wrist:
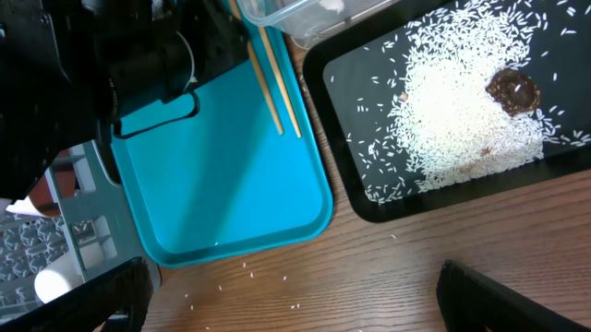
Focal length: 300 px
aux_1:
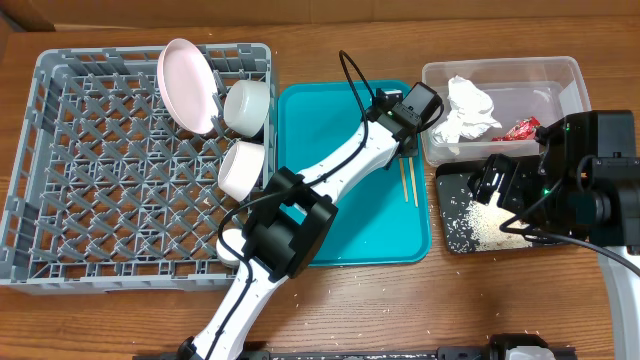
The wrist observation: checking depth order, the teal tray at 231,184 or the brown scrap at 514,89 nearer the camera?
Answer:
The brown scrap.
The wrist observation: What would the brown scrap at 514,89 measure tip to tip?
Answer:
Approximately 0.043 metres.
